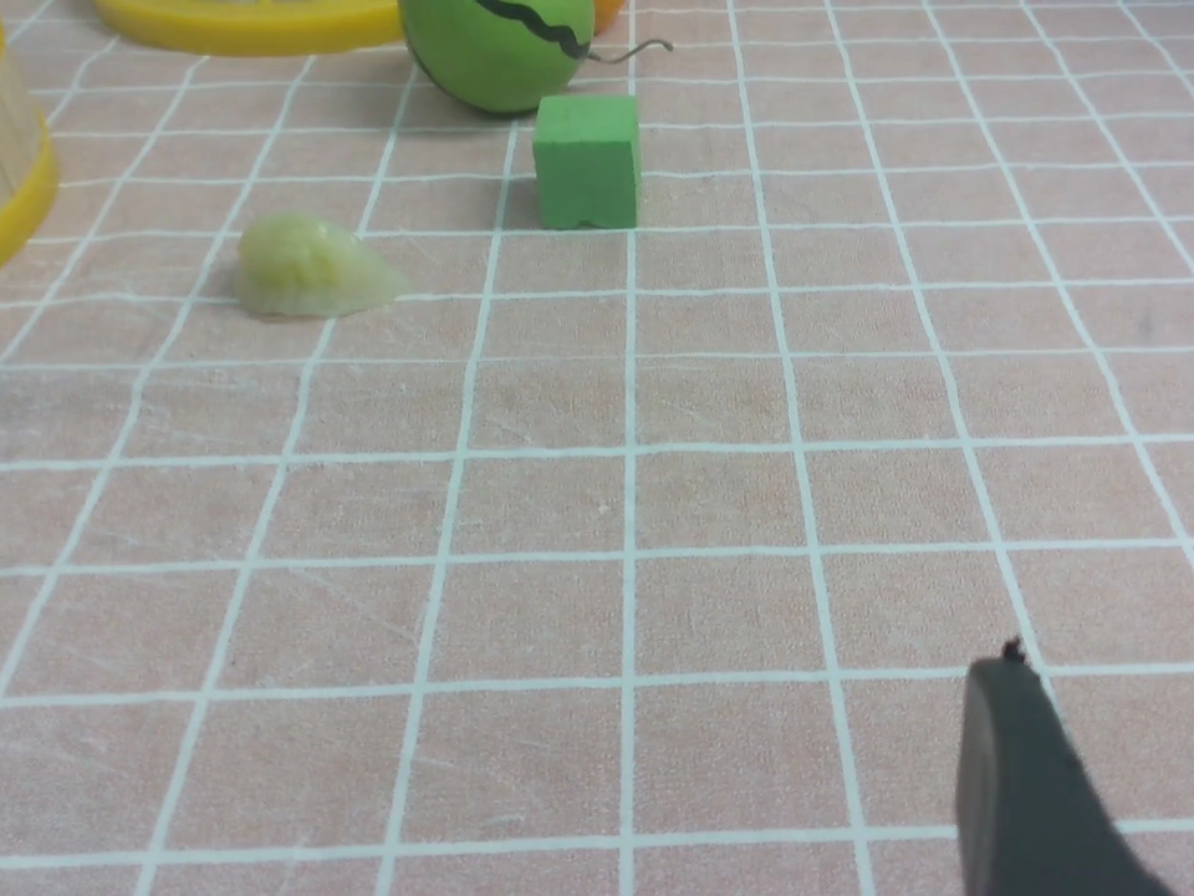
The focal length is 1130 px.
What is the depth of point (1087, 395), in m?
0.348
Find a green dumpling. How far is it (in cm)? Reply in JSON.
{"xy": [309, 269], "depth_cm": 37.1}
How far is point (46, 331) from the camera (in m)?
0.373
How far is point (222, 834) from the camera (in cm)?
24.2
